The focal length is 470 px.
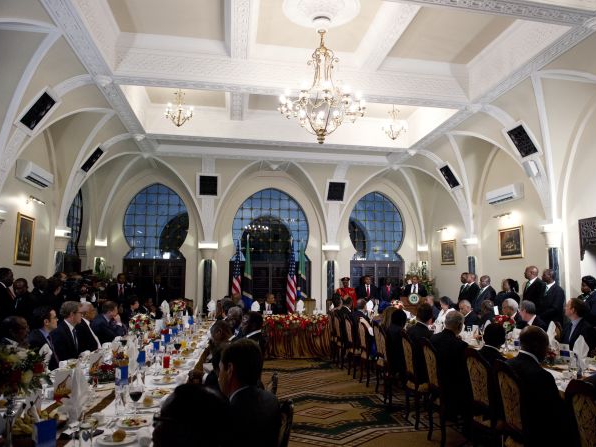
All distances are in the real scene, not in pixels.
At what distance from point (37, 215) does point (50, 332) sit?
5536mm

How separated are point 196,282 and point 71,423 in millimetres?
12379

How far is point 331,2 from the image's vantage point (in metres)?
7.08

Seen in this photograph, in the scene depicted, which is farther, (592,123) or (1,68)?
(592,123)

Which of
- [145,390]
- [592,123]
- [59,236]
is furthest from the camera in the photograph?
[59,236]

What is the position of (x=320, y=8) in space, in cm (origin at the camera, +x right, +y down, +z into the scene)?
(35, -329, 723)

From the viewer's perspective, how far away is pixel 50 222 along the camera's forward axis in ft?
35.5

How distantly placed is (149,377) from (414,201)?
43.1 ft

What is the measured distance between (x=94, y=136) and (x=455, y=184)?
9148 mm

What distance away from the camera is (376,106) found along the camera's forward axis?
1147 cm

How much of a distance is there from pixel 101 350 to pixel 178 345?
1.13 meters

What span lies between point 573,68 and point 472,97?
1963 mm

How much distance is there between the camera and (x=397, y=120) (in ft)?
41.3

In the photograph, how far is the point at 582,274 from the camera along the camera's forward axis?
904 centimetres

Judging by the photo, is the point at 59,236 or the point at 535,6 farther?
the point at 59,236

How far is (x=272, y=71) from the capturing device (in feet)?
28.3

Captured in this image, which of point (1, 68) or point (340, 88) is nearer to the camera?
point (1, 68)

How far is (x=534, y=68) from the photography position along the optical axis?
25.1ft

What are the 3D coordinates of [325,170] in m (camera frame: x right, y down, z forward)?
(0.85, -1.64, 14.59)

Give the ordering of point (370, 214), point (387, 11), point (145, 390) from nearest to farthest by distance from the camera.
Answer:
point (145, 390)
point (387, 11)
point (370, 214)

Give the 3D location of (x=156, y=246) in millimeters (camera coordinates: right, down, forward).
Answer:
(-4542, 740, 15254)

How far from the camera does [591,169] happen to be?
8.91 meters

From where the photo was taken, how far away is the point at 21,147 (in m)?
7.86
